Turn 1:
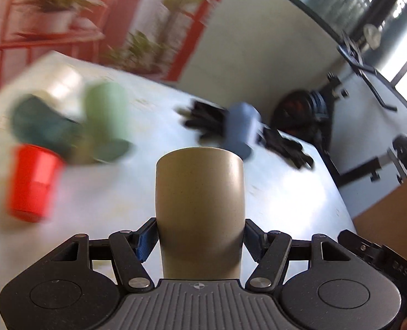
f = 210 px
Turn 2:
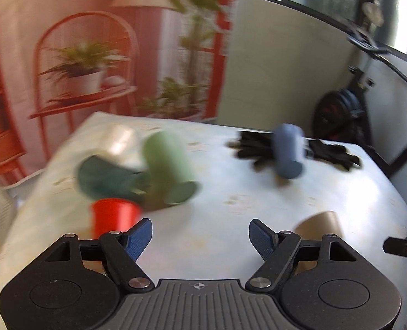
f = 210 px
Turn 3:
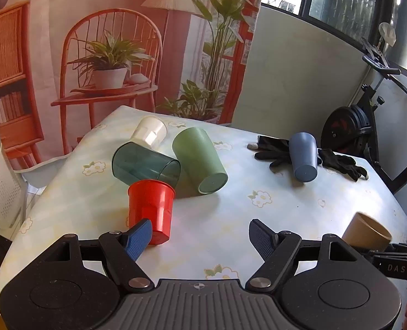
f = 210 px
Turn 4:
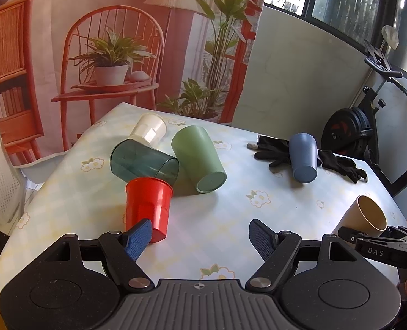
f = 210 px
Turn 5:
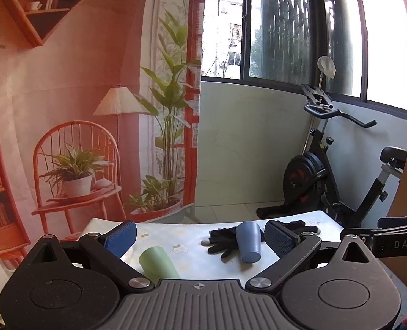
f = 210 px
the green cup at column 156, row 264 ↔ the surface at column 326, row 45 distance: 212.4 cm
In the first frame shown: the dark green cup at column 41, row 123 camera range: 18.5 cm
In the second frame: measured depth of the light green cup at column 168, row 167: 28.5 cm
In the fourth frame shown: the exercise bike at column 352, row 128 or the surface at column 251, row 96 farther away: The surface at column 251, row 96
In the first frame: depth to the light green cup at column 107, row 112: 23.2 cm
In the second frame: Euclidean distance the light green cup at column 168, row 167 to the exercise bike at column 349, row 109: 120.5 cm
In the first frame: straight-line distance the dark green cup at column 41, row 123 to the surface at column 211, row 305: 25.5 cm
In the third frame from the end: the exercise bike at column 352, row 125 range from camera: 104.9 cm
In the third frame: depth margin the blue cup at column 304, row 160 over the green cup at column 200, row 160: 6.9 cm
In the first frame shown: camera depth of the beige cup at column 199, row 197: 11.2 cm
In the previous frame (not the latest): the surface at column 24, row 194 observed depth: 68.9 cm
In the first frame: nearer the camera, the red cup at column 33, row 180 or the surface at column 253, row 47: The red cup at column 33, row 180
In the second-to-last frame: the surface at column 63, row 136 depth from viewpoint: 71.2 cm
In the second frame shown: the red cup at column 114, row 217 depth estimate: 20.4 cm
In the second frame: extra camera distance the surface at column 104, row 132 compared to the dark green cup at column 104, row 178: 17.6 cm
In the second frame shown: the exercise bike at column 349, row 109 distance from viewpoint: 97.4 cm
